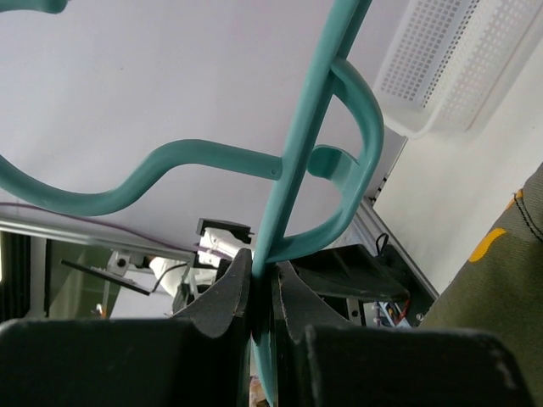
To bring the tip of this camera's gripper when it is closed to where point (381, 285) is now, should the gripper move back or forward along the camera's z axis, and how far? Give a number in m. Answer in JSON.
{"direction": "forward", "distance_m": 0.074}

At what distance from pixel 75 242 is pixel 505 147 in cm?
96.6

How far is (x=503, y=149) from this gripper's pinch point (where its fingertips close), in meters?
0.54

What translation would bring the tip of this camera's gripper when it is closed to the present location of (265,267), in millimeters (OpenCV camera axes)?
(2, 0, -40)

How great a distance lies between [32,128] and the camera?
72.2 centimetres

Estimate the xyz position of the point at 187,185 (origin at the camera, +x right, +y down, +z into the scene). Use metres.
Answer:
(-0.212, -0.054, 0.844)

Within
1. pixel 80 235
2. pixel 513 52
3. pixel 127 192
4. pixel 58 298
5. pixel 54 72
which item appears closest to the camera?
pixel 127 192

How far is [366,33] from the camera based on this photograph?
716 millimetres

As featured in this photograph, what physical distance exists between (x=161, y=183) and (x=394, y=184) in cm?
56.7

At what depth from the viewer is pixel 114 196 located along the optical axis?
9.9cm

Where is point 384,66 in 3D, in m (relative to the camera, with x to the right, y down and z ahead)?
(0.250, -0.309, 0.728)

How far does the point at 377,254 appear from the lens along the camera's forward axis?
2.551 feet

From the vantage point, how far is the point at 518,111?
0.51 metres

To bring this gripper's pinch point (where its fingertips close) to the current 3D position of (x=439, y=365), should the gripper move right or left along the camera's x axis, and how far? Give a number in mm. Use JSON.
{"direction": "right", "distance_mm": 20}

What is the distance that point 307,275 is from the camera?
9.69 inches

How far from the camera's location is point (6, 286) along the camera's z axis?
3643 mm

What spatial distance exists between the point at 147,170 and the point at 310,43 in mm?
715

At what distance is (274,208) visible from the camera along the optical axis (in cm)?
9.4

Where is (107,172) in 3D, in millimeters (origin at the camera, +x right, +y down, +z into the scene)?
(-396, -82, 797)

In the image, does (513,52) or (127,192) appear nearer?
(127,192)

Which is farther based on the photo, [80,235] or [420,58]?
[80,235]

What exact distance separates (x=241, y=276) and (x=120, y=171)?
2.589 feet

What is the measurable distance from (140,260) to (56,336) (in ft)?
3.10

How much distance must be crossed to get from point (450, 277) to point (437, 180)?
19.1cm

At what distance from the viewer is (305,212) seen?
93.4cm

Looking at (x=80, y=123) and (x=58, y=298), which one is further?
(x=58, y=298)

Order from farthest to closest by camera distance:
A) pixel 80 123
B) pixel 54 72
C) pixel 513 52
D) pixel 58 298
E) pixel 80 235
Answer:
pixel 58 298 → pixel 80 235 → pixel 80 123 → pixel 54 72 → pixel 513 52
